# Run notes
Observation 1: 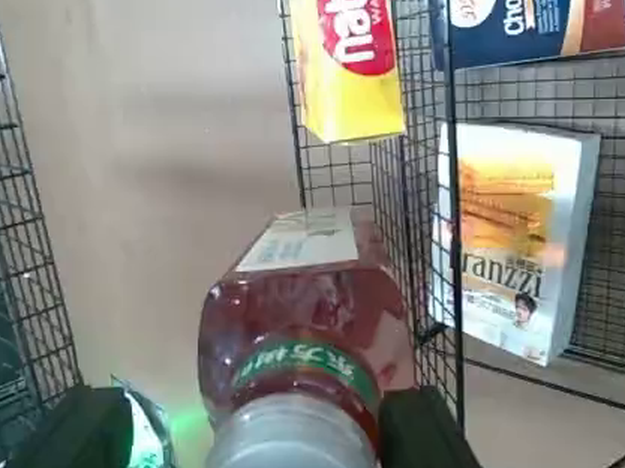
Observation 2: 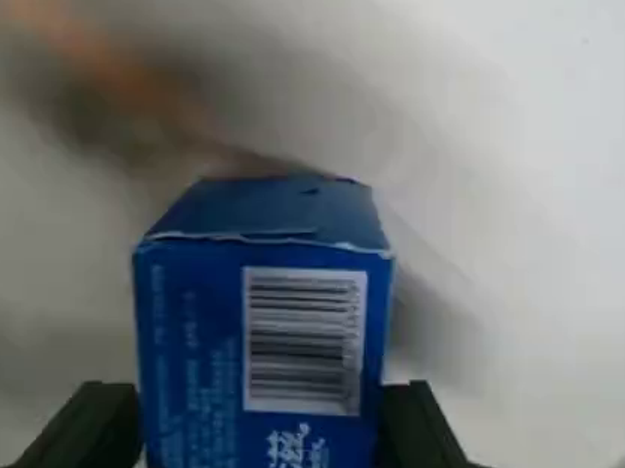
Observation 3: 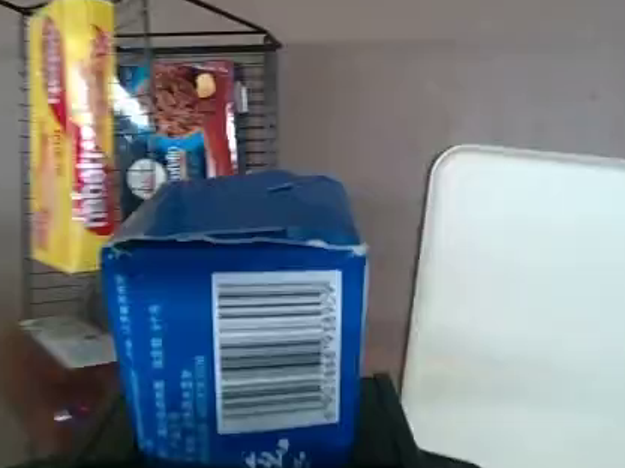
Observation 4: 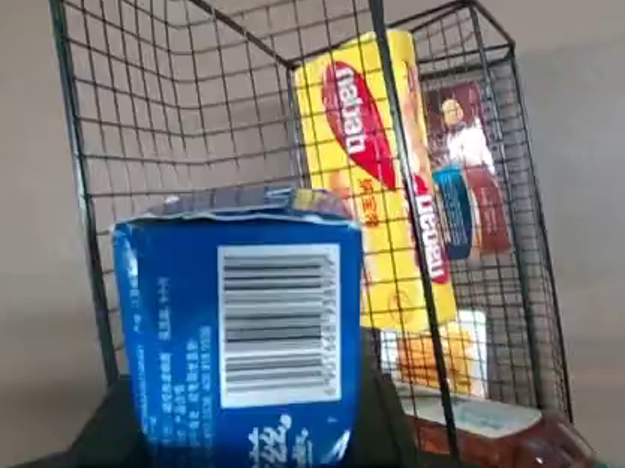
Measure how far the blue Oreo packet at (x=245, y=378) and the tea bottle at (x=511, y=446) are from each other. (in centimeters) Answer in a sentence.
My estimate is 24.7 cm.
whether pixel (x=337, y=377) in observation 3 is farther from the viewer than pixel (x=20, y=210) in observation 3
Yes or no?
no
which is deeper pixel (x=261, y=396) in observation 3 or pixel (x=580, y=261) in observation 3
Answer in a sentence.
Pixel (x=580, y=261) in observation 3 sits farther back.
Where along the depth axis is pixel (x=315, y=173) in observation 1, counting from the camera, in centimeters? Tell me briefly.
Close to 56.9 cm.
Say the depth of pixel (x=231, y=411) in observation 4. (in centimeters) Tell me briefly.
11.2 cm from the camera.
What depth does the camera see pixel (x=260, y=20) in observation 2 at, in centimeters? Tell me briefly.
Estimated at 16.0 cm.
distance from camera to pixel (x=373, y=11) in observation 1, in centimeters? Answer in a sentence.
I'd estimate 23.7 cm.
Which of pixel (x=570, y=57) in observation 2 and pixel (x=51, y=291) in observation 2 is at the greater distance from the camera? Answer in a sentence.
Pixel (x=51, y=291) in observation 2 is deeper.
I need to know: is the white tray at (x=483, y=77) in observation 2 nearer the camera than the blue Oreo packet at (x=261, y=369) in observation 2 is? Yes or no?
no
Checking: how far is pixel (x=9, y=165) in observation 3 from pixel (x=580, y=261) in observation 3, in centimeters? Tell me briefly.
Close to 62.0 cm.
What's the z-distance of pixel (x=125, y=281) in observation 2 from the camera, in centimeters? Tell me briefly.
Depth: 18.7 cm.
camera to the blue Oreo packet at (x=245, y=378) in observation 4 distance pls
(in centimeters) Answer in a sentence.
The blue Oreo packet at (x=245, y=378) in observation 4 sits about 11.1 cm away.
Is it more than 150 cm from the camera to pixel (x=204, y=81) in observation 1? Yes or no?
no
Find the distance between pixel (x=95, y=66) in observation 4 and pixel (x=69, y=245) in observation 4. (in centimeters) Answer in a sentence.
It's about 21.2 cm.
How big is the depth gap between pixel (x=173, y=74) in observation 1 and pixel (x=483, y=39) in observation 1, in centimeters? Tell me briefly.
Roughly 33.8 cm.
